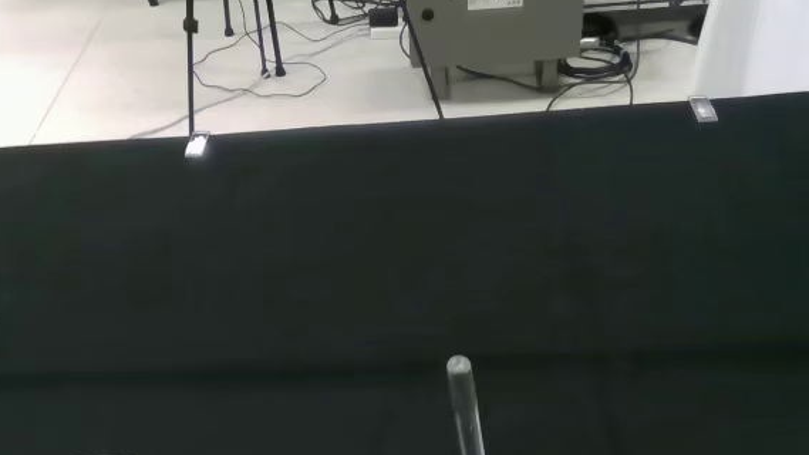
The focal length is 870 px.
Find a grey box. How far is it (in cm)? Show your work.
Location: (498, 7)
Edge pixels: (408, 9), (582, 9)
Span in pixels = 582 - 408 = 174 px
Physical span: about 43.2 cm
Distance from the camera = focal length * physical span / span in pixels = 870 * 43.2 / 174 = 216.0 cm
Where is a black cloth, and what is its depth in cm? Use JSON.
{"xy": [354, 262], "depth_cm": 71.9}
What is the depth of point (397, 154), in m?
0.838
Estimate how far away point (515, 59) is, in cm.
227.8
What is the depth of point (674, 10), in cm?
246.8
